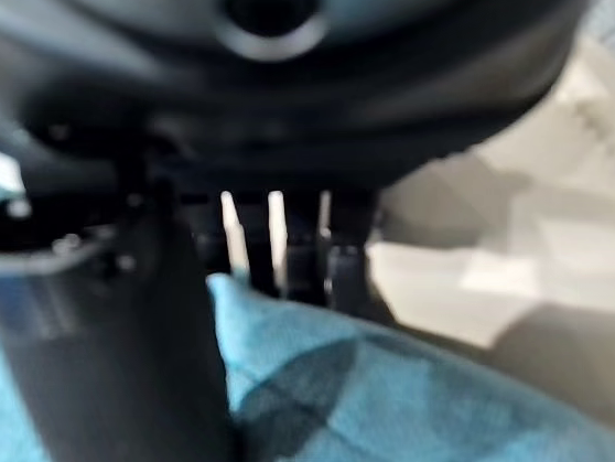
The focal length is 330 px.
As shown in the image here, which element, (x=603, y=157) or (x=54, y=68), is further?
(x=603, y=157)

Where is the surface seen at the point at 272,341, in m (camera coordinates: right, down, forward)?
(-0.011, 0.034, 0.100)

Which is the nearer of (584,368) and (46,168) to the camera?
(46,168)

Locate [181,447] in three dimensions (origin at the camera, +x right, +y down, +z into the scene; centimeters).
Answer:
(-2.8, 4.8, 7.0)

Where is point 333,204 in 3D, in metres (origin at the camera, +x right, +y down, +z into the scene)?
(0.009, -0.009, 0.120)

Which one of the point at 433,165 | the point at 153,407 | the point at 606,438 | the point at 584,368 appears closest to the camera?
the point at 153,407

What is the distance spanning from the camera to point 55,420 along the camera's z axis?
0.059m

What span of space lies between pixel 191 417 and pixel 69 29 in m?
0.073

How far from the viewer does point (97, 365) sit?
2.25 inches

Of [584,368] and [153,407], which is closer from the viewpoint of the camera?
[153,407]

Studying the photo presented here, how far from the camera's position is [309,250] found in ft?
0.437

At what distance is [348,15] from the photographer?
46mm

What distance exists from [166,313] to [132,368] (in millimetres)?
12

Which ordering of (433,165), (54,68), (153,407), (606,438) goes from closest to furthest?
(54,68) → (153,407) → (606,438) → (433,165)

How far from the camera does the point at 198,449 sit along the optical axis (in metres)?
0.074

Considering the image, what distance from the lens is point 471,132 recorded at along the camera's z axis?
64 millimetres

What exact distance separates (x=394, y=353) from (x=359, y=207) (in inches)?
1.95

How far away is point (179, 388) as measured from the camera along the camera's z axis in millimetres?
68

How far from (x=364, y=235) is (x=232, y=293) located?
0.178 feet

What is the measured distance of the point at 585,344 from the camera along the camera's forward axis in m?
0.130

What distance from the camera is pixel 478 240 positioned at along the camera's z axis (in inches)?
6.14

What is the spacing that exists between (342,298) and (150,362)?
81 mm
